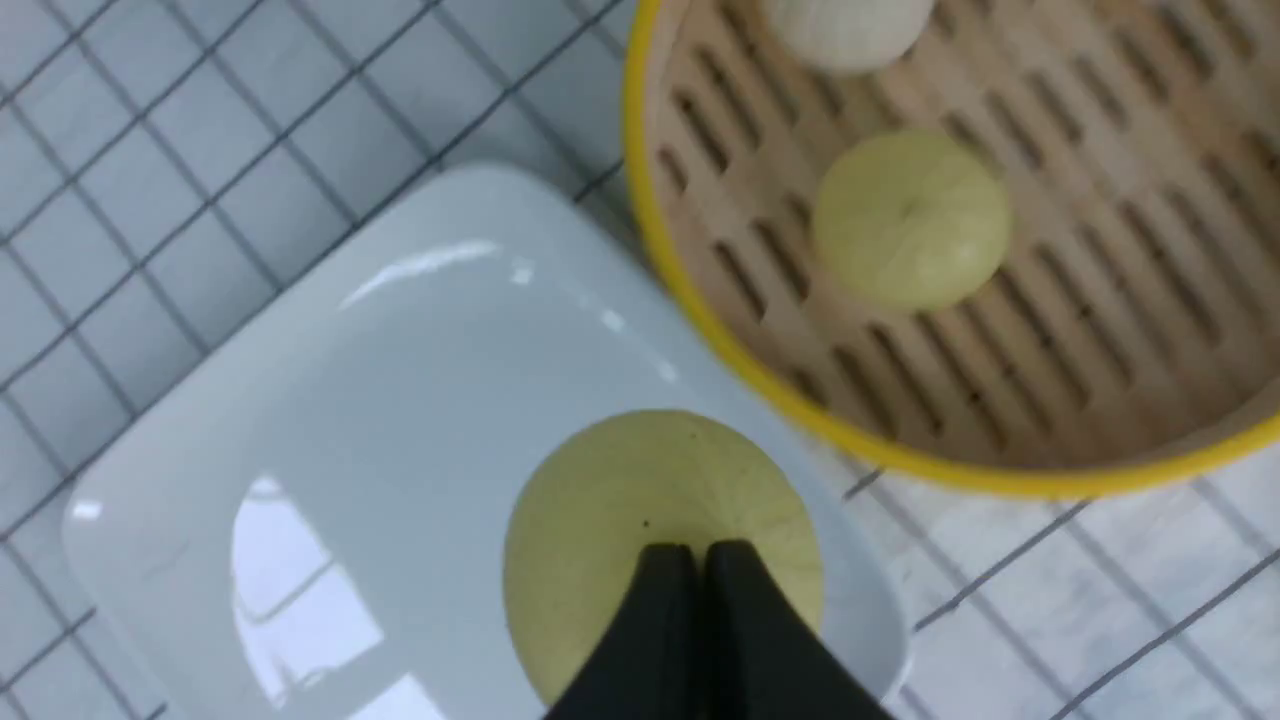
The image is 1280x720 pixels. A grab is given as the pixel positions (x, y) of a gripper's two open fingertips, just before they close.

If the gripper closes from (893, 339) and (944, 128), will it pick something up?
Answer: Yes

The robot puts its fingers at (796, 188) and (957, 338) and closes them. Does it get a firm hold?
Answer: Yes

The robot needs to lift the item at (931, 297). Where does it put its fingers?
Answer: [[781, 209], [1041, 256]]

